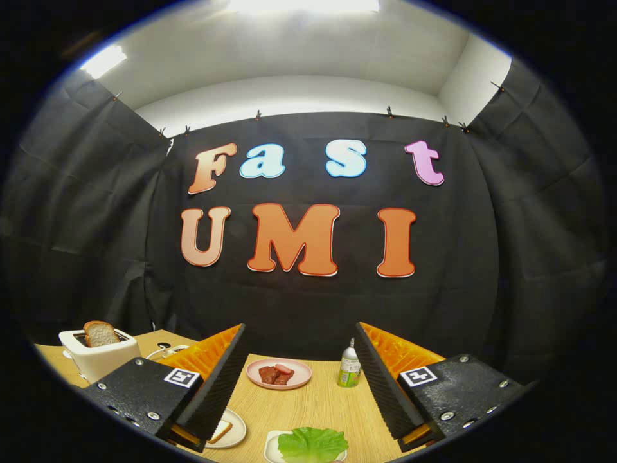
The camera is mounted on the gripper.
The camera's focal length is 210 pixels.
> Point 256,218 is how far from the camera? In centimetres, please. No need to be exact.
Maybe 92 centimetres.
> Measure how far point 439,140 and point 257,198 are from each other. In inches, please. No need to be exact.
approx 42 inches
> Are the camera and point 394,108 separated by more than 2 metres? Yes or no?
no
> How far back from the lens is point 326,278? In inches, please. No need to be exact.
32 inches from the camera.
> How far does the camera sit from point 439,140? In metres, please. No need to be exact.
Close to 0.92 metres.
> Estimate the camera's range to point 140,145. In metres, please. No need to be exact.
About 0.95 metres from the camera.
